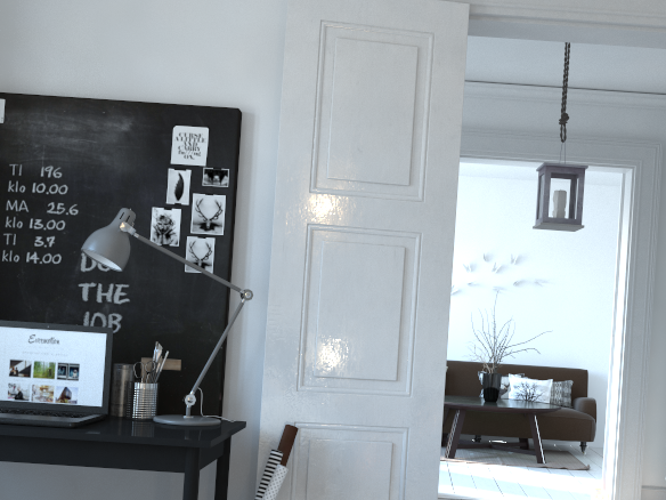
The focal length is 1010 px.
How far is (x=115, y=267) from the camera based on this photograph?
3466mm

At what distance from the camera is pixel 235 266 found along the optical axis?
3.86 metres

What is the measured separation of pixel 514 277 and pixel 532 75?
446cm

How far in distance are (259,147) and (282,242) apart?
0.42 metres

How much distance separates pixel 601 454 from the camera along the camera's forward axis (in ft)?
32.3

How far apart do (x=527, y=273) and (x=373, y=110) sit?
7.27m

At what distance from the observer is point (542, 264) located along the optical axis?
35.1ft

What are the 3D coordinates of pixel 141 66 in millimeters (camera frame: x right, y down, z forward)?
(-713, -684, 3948)

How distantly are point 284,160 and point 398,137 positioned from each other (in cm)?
43

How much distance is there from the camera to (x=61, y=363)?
349 cm

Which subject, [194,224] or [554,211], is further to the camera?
[554,211]

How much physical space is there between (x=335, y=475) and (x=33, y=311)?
128cm

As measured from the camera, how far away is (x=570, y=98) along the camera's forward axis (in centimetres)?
678

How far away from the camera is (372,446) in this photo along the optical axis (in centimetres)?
365

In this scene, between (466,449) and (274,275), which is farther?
(466,449)

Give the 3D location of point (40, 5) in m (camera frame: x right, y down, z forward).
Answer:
(-1.09, -0.91, 4.00)

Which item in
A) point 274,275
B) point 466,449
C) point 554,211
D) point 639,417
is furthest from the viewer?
point 466,449

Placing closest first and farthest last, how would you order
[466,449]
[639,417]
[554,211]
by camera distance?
[554,211] → [639,417] → [466,449]

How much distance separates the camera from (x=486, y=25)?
3926 millimetres

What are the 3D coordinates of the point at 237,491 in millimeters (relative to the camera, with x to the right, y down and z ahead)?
(-358, 907, 3793)

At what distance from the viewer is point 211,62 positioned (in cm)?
393

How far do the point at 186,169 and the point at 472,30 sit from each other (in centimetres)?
124

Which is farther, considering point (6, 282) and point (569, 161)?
point (569, 161)
